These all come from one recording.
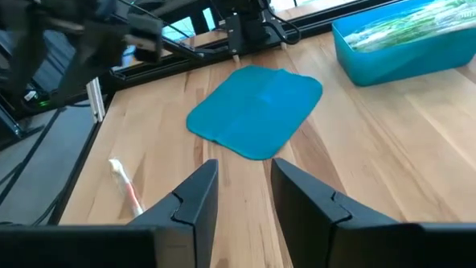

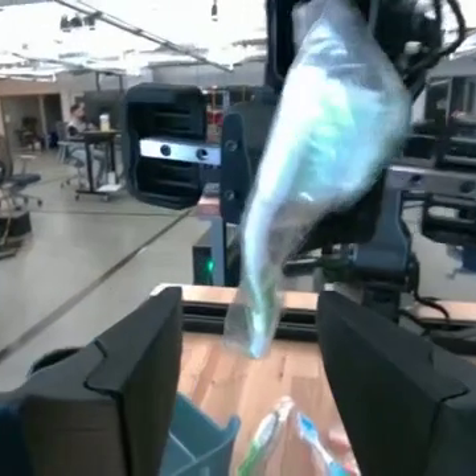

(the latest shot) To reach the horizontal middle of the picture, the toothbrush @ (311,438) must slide left.
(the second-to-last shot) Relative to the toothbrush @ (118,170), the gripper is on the right.
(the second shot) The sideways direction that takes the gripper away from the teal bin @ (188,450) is right.
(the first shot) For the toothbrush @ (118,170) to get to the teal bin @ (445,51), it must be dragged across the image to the right.
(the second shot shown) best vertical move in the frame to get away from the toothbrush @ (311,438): up
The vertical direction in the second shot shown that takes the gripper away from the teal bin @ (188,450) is up.
